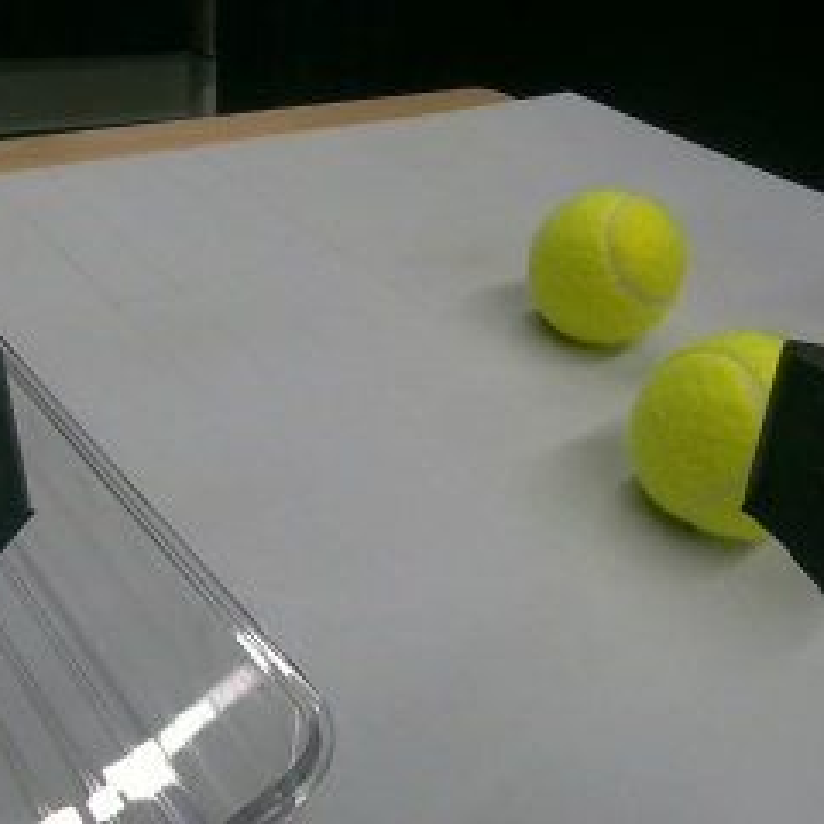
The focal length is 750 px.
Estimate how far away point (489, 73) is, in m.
1.170
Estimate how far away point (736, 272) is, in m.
0.427
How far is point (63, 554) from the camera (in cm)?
20.9
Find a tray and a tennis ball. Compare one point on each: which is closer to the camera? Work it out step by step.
Tray: pixel (108, 705), depth ≈ 17.6 cm
Tennis ball: pixel (609, 248), depth ≈ 30.0 cm
Comparison: 17.6 < 30.0
Answer: tray
